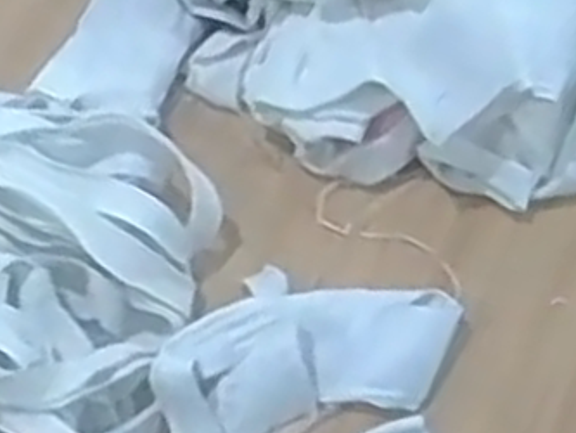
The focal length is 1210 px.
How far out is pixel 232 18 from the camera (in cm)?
77.2

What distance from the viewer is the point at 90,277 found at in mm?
663

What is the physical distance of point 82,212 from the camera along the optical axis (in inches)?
25.32

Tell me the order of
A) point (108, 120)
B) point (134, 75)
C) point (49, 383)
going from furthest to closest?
point (134, 75), point (108, 120), point (49, 383)

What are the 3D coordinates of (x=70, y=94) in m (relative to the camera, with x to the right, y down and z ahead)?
(-0.133, -0.075, 0.762)

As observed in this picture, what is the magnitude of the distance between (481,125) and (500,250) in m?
0.071

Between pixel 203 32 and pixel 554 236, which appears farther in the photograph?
pixel 203 32

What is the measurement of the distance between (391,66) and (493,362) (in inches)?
6.69

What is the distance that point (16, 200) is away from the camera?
642 mm

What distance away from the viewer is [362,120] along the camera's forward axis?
0.678 meters

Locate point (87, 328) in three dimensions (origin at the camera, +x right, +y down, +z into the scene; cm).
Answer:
(-10.8, 6.0, 66.3)

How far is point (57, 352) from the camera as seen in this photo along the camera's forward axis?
63.6 cm

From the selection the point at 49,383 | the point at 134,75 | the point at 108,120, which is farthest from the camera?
the point at 134,75

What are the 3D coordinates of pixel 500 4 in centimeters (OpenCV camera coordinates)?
(11.3, -11.3, 63.7)

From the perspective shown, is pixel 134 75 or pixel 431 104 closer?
pixel 431 104

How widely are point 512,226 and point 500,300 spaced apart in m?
0.048

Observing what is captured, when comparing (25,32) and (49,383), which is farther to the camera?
(25,32)

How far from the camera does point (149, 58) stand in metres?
0.749

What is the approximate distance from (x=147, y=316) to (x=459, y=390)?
0.568 feet

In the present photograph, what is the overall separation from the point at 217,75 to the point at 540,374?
0.278 m

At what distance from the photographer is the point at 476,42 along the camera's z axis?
24.94 inches

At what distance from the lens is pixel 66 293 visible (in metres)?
0.673

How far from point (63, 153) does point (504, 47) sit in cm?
24.6
